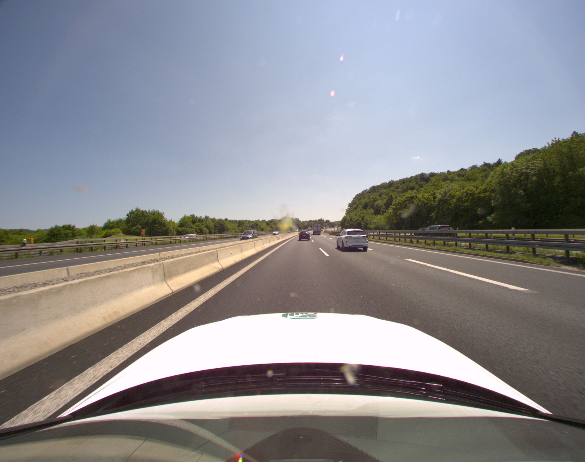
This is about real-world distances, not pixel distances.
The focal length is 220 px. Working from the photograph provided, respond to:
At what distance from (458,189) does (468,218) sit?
941cm

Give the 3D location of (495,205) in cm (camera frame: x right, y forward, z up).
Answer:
(3936, 4337, 477)

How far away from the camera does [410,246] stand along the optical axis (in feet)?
63.6

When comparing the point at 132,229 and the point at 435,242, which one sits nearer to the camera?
the point at 435,242

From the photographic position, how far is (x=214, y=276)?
757 centimetres

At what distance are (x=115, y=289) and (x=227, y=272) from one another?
4314 millimetres

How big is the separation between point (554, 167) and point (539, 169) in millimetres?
2375

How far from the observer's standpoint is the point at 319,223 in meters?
74.5

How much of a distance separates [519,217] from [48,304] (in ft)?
196

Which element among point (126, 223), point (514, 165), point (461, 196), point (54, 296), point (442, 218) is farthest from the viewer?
point (126, 223)

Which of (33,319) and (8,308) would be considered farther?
(33,319)

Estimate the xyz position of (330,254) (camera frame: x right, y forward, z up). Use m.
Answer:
(2.22, 14.19, -1.57)

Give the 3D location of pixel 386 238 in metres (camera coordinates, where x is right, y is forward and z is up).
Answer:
(12.14, 29.45, -1.18)

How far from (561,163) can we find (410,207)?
37.5 m

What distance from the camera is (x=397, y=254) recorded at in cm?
1367

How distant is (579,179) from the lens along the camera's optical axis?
3350 cm

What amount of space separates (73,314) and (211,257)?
5.18 m

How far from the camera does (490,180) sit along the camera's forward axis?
49.1 m

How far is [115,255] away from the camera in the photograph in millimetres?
16638

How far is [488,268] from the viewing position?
8388mm

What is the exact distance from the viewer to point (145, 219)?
69.6 meters

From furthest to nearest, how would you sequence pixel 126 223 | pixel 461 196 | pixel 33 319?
pixel 126 223 > pixel 461 196 > pixel 33 319

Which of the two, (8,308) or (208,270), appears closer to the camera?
(8,308)
